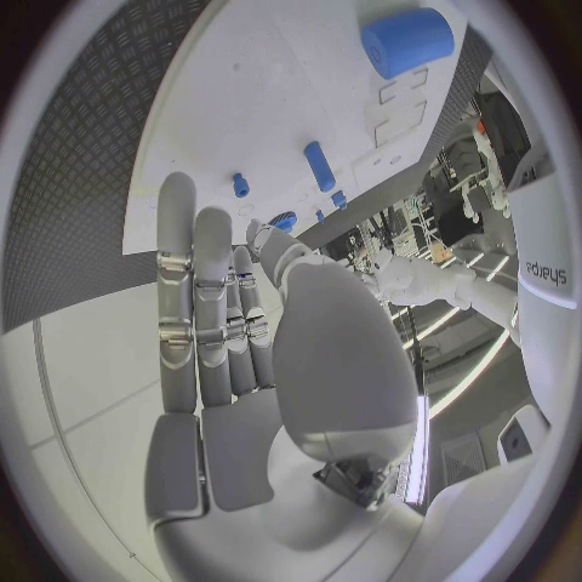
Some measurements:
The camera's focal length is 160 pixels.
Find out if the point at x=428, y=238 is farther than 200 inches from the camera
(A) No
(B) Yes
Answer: A
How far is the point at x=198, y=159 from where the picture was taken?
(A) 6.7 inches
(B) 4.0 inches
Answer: B
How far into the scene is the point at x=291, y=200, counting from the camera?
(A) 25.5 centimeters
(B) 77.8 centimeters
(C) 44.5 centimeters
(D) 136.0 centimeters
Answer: A
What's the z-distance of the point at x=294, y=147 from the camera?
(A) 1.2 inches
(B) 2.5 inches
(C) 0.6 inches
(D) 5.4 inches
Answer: D
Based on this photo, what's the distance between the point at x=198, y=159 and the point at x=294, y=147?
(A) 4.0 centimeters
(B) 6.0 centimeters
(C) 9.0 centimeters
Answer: C
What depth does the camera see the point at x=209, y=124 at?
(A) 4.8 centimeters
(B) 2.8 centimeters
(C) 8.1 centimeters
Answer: C
